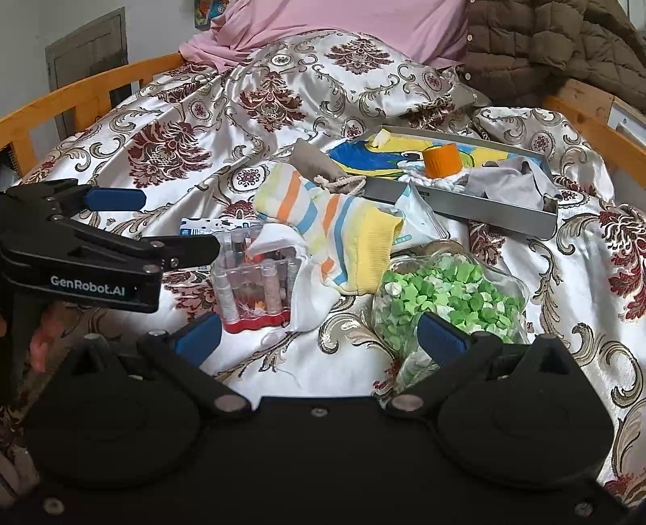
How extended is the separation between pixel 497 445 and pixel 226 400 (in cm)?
5.4

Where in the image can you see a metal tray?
[504,213]

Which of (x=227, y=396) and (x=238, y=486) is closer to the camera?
(x=238, y=486)

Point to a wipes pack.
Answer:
(416, 225)

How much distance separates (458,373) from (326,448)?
0.040m

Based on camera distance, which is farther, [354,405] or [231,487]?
[354,405]

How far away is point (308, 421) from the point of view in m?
0.051

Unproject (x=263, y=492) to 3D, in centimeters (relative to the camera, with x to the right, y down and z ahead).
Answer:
(-0.9, 3.6, 3.3)

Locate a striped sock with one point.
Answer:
(327, 218)

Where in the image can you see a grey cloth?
(508, 181)

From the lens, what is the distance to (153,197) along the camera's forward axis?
0.468 meters

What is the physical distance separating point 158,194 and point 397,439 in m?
0.545

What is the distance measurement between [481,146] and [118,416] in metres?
0.736

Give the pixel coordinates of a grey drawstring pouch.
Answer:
(323, 170)

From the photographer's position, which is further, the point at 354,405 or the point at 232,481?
the point at 354,405

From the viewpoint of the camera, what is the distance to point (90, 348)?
2.67 inches

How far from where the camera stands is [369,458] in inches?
1.60

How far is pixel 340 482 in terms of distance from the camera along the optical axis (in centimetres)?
3.6

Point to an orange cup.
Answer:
[442,161]

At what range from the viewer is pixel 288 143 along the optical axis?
2.180ft

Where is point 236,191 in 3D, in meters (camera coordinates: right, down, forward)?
(-0.153, -0.105, 0.521)

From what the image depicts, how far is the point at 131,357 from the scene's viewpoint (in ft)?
0.238

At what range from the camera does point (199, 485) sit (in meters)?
0.033
